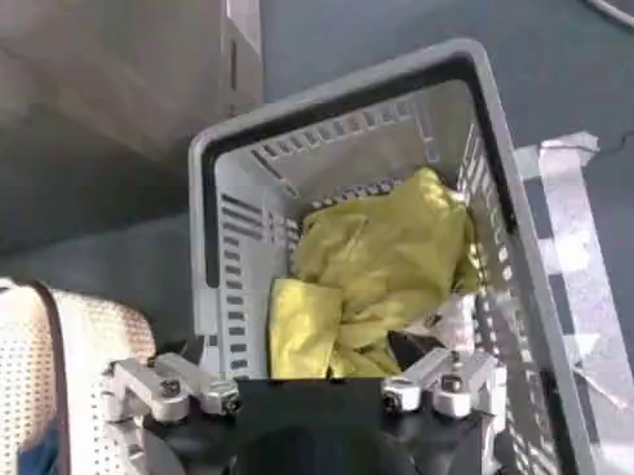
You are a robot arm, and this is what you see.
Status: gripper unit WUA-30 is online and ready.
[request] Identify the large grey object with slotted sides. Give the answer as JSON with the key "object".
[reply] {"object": "basket"}
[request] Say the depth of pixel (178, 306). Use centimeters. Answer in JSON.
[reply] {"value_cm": 69.3}
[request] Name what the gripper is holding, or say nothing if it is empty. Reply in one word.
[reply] Nothing
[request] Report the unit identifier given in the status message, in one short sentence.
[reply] The unit identifier is WUA-30.
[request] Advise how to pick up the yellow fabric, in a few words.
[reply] Pinch a raised fold and lift gently.
